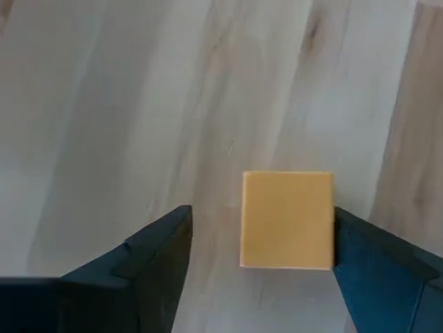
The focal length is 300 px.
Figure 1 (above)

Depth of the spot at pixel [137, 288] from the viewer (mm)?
61 mm.

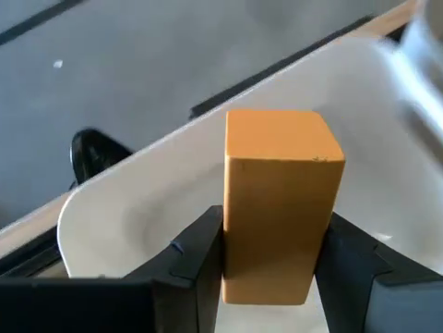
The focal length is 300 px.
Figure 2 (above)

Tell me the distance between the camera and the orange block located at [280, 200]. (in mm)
76 mm.

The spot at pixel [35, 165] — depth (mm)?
1238 mm.

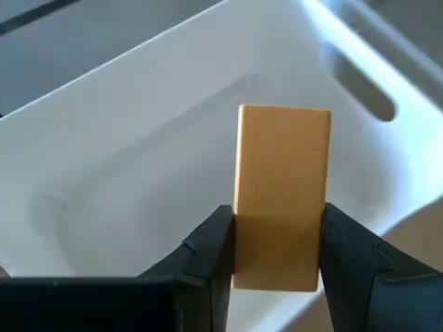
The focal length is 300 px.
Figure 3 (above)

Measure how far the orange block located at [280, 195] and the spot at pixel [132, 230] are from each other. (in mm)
125 mm.

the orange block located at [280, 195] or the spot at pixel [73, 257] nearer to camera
The orange block located at [280, 195].

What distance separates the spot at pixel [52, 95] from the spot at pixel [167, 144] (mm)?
82 mm.

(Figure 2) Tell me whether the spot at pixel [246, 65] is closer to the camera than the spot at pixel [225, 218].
No.

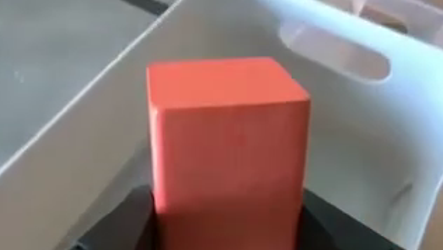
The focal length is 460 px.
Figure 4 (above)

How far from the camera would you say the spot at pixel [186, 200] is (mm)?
88 mm.

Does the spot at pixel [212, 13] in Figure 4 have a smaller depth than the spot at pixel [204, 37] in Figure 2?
Yes.

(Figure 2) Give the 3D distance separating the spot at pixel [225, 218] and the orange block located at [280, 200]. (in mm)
16 mm.

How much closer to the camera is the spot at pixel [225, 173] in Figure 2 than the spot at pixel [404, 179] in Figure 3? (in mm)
83 mm.

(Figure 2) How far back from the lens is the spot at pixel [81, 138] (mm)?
215 mm.

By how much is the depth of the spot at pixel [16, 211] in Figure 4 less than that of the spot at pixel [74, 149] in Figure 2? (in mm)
43 mm.

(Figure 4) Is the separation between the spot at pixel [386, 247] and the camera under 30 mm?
No.

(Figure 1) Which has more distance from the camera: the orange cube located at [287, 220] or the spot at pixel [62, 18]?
The spot at pixel [62, 18].

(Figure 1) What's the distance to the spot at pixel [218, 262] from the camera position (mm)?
119 mm.

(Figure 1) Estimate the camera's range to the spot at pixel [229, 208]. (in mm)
121 mm.

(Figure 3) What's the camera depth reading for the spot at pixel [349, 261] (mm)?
69 mm.

